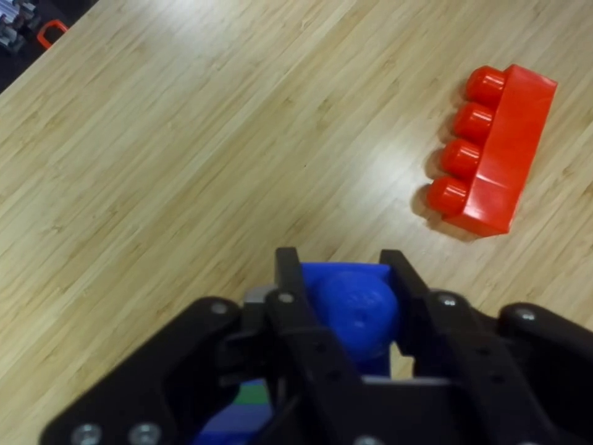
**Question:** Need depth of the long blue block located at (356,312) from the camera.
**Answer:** 138 mm

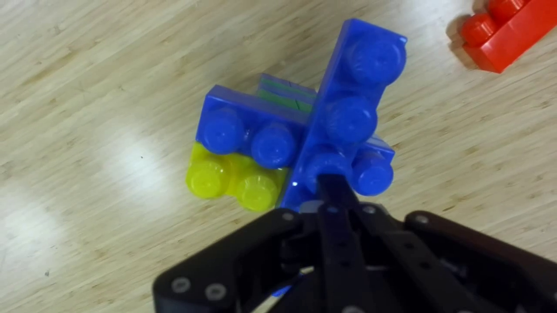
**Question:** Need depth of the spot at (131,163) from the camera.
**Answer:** 389 mm

